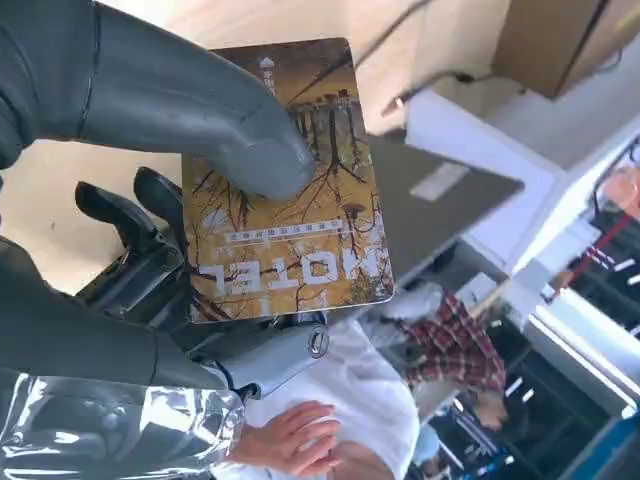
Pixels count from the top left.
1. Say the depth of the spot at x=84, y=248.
~431 millimeters.
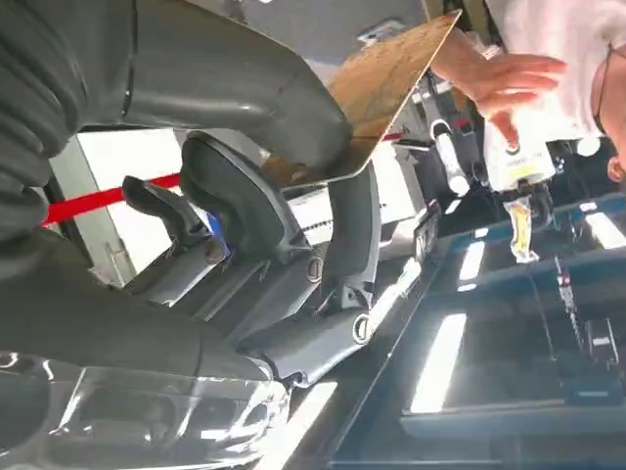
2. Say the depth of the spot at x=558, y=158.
~1863 millimeters.
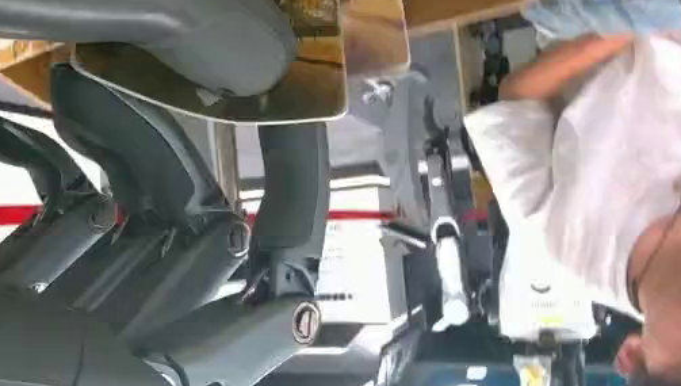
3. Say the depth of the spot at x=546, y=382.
~1881 millimeters.
